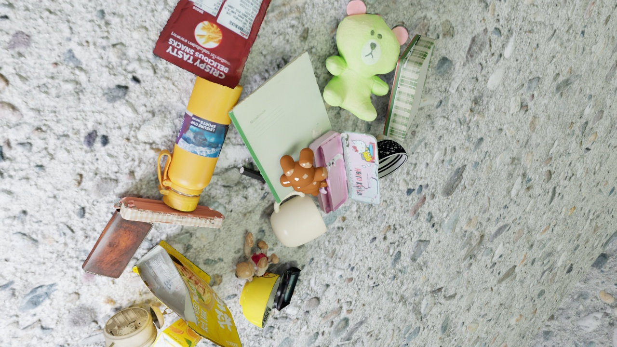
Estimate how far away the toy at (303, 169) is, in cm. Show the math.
Edge pixels: (306, 147), (306, 194)
Physical span ≈ 9.0 cm
Span in pixels = 194 - 147 = 47 px
Focal length ≈ 440 px
Distance = focal length * physical span / span in pixels = 440 * 9.0 / 47 = 84.3 cm
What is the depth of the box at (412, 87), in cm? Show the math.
Edge pixels: (419, 34), (394, 140)
Physical span ≈ 22.7 cm
Span in pixels = sqrt((419 - 394)^2 + (140 - 34)^2) = 109 px
Distance = focal length * physical span / span in pixels = 440 * 22.7 / 109 = 91.6 cm
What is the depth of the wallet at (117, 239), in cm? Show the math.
Edge pixels: (82, 268), (152, 224)
Physical span ≈ 14.5 cm
Span in pixels = sqrt((152 - 82)^2 + (268 - 224)^2) = 83 px
Distance = focal length * physical span / span in pixels = 440 * 14.5 / 83 = 76.9 cm
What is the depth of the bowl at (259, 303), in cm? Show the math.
Edge pixels: (270, 272), (255, 325)
Physical span ≈ 12.1 cm
Span in pixels = sqrt((270 - 255)^2 + (325 - 272)^2) = 55 px
Distance = focal length * physical span / span in pixels = 440 * 12.1 / 55 = 96.8 cm
